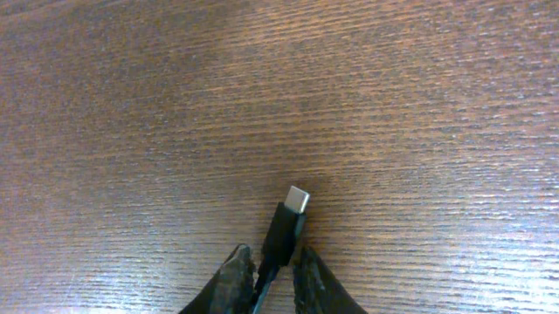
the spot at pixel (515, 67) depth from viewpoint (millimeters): 82
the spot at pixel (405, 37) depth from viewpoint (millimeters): 90
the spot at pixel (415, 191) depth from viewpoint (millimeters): 91
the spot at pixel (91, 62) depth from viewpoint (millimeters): 121
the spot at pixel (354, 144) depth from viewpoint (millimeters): 95
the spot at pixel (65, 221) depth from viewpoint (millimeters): 127
